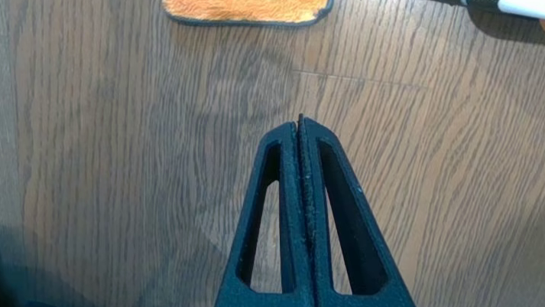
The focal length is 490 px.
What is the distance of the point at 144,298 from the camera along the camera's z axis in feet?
1.722

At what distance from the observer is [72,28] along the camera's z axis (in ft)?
1.377

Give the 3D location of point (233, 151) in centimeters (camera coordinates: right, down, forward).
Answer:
(-3.8, -0.3, 45.9)

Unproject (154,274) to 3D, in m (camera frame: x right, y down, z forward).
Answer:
(-0.126, 0.126, 0.513)

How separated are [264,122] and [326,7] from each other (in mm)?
114

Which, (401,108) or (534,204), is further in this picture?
(534,204)

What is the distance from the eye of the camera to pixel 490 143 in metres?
0.457

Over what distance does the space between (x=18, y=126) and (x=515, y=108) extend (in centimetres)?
45.7

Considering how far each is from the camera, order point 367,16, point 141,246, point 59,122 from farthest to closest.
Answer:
point 141,246 → point 59,122 → point 367,16

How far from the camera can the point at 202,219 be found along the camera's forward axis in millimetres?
487

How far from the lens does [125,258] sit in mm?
506

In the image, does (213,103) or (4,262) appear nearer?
(213,103)

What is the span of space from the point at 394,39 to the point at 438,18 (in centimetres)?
3.9

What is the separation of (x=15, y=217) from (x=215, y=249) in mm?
206

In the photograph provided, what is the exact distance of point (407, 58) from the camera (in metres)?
0.427

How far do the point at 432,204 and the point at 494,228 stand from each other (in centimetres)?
7.0

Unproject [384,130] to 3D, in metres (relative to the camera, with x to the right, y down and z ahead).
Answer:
(0.101, -0.022, 0.452)

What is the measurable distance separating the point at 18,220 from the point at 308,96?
12.57 inches

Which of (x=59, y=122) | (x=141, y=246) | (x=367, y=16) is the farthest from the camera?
(x=141, y=246)

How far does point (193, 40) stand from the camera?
0.423 m

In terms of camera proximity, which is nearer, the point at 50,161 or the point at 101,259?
the point at 50,161

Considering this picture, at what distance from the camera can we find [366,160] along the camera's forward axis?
46.2 cm

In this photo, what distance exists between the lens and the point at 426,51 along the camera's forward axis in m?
0.425
